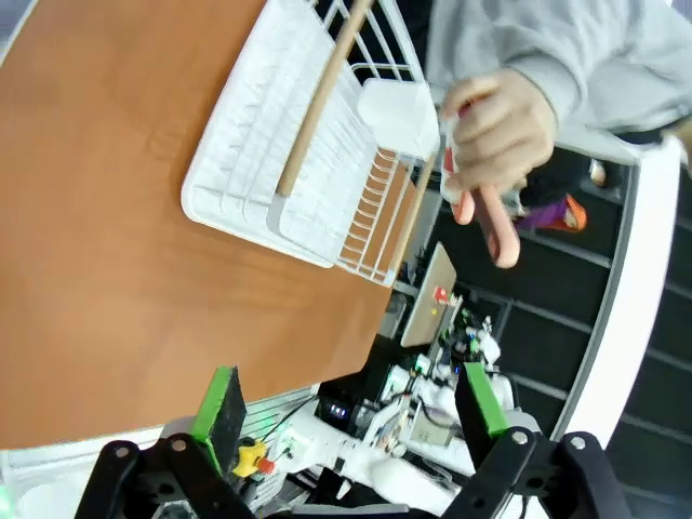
### How far are the surface at 117,265 and the surface at 63,427 from each other? No need to be exact.
0.19 metres

### How much distance separates the camera from the surface at 63,427? No need to be exact.
0.31 metres

### I want the one farther from the camera, the surface at 117,265 or the surface at 182,474.
The surface at 117,265

### Camera-to-surface at 356,475 range? No need to be exact.
0.99 metres

### Quick check: how far is the surface at 344,324 from the surface at 118,475? No need to be exact.
0.89 metres

